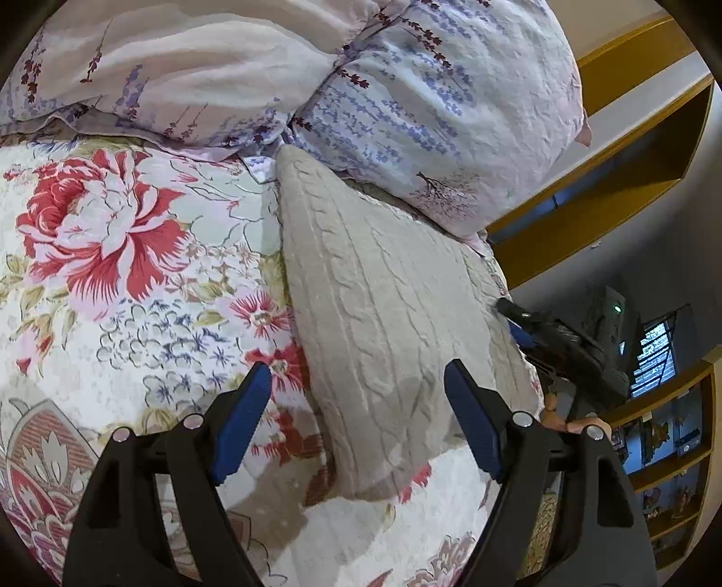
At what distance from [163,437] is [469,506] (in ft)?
0.830

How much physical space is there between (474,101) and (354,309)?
0.874 feet

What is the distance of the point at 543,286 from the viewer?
1.651 m

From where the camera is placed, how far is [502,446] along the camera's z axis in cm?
6.8

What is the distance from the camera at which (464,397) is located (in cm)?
9.8

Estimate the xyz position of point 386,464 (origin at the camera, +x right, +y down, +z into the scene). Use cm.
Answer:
(1.2, 7.5, 10.6)

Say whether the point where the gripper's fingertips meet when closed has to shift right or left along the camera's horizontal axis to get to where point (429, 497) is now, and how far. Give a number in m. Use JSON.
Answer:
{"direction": "right", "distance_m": 0.053}

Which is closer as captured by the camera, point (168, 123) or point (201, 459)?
point (201, 459)

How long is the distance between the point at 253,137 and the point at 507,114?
0.926 feet

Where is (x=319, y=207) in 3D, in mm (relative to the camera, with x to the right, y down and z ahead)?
(-26, -56, 172)

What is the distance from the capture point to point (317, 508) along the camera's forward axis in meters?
0.116

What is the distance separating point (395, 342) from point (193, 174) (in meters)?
0.171

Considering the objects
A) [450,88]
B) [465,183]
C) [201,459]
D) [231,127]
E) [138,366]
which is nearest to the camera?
[201,459]

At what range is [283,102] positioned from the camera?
172mm

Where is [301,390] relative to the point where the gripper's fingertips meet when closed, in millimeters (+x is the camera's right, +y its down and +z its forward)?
(-33, 19, 18)

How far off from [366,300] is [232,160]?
0.162m

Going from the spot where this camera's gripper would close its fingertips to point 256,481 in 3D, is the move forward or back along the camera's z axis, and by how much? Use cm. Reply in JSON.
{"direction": "back", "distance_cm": 2.5}

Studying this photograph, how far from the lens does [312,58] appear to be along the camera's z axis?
0.512 ft

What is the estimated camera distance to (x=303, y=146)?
242 millimetres

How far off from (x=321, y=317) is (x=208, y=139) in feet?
0.523

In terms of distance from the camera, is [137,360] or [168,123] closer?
[137,360]

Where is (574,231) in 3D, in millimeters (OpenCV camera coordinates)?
(1250, -370, 1230)

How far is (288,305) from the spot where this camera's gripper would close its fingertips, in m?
0.065

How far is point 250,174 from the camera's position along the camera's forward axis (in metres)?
0.194

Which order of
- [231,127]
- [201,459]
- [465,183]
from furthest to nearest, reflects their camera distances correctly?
1. [465,183]
2. [231,127]
3. [201,459]

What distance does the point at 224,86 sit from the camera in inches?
5.03

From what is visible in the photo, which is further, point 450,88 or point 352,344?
point 450,88
